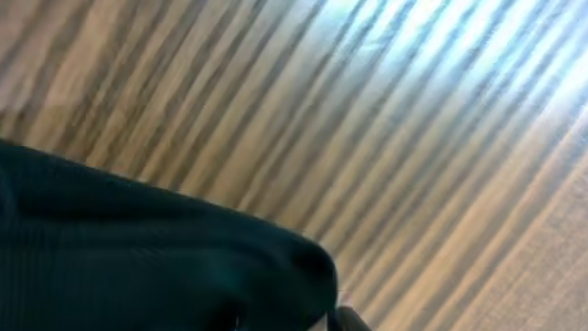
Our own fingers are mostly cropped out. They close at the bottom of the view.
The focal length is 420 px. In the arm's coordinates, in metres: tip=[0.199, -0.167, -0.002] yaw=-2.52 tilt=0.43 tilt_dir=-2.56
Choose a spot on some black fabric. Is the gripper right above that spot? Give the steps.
Black fabric: at (53, 261)
Going straight down, the gripper lands at: (269, 294)
Error right in the image ~ -0.043 m
Error up in the image ~ 0.022 m
Image right, in the arm's axes = (cos(yaw), sin(yaw)) = (cos(-2.52), sin(-2.52)) = (-0.813, -0.582)
Image up, in the arm's axes = (-sin(yaw), cos(yaw)) = (0.582, -0.813)
Move = error right * image right + error up * image up = -0.043 * (-0.813, -0.582) + 0.022 * (0.582, -0.813) = (0.048, 0.007) m
Goal = tip + move = (0.199, -0.167) + (0.048, 0.007) = (0.247, -0.160) m
Distance to move = sqrt(0.048**2 + 0.007**2) = 0.049 m
Lined up (within 0.02 m)? 0.049 >= 0.02, so no
